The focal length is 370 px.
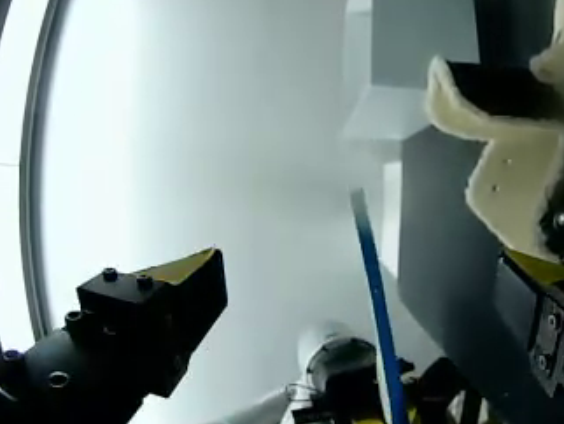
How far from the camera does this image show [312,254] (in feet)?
5.697

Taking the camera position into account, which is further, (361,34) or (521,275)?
(361,34)

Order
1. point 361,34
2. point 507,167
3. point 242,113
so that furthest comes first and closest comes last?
1. point 242,113
2. point 361,34
3. point 507,167

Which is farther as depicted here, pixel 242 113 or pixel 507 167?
pixel 242 113

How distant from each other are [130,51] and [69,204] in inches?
35.19

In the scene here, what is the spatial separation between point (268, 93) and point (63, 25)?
138.9cm

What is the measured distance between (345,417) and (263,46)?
1.636 meters

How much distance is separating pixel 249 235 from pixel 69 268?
1140 millimetres

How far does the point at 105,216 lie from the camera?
5.986 feet

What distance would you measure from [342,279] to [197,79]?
3.851ft

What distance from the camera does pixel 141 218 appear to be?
1799 mm

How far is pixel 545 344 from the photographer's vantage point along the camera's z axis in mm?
72

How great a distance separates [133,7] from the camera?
1.671m

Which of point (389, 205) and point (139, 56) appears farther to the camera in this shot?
point (139, 56)

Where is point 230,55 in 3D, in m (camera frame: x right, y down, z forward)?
(-0.269, -0.726, 1.645)

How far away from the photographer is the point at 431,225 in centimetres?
57.8

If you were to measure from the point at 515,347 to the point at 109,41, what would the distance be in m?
2.104

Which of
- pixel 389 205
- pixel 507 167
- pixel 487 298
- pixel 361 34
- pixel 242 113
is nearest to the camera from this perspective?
pixel 507 167

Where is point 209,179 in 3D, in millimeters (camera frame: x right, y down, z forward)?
(-346, -142, 1735)

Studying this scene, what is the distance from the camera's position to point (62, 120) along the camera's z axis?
5.905ft

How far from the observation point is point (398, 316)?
5.780 ft

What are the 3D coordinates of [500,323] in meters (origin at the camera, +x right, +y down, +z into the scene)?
(0.223, 0.134, 0.340)

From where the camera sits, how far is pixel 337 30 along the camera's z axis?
157.7 cm
